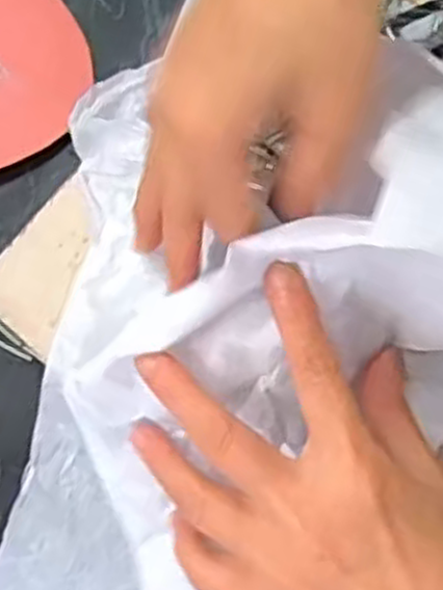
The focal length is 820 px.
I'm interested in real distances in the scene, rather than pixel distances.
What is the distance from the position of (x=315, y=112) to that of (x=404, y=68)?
0.177 ft

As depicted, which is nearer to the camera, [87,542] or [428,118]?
[428,118]

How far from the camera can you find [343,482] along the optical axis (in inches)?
11.55

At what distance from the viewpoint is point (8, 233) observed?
0.409 m

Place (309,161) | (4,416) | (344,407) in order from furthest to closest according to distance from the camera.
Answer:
(4,416)
(344,407)
(309,161)

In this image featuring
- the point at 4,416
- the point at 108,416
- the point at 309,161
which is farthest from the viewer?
the point at 4,416

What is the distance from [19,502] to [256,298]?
150 mm

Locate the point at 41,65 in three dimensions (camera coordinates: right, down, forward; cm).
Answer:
(-9.5, -12.1, 42.1)

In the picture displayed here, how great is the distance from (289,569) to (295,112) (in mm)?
162

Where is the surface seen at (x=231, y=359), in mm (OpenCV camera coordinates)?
(4, 25, 326)

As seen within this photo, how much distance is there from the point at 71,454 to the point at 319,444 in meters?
0.131

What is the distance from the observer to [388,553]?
28.8cm

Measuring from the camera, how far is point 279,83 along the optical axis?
251 millimetres

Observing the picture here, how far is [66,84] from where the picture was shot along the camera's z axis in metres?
0.420

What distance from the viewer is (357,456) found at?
295mm

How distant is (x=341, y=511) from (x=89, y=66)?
0.260 metres

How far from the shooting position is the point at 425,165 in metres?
0.261

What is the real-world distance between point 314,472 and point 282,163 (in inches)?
4.33

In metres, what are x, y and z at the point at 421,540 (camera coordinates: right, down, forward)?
(0.068, 0.083, 0.289)

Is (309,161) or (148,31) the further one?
(148,31)

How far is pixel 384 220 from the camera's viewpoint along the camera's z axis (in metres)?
0.258

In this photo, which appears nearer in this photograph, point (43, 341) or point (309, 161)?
point (309, 161)

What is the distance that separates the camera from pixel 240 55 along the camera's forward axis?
24.7cm
